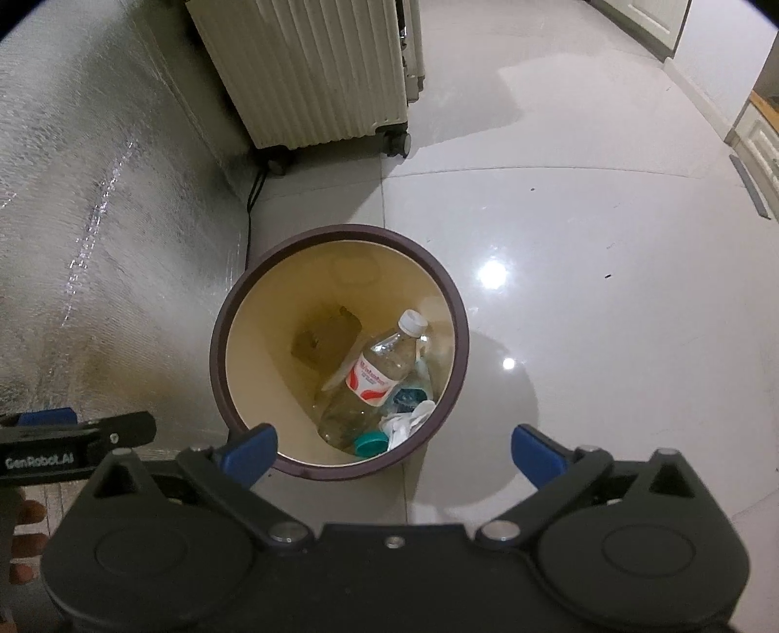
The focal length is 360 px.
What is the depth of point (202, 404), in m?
0.47
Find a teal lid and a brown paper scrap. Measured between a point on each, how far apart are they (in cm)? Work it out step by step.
Teal lid: at (371, 444), depth: about 49.8 cm
Brown paper scrap: at (324, 339), depth: about 46.9 cm
Offset in the image plane: about 16.1 cm
Depth offset = 49.8 - 46.9 = 2.9 cm
Straight-line distance = sqrt(offset in the image plane^2 + depth offset^2) = sqrt(16.1^2 + 2.9^2) = 16.4 cm
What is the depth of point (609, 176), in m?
0.66
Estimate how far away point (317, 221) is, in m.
0.69
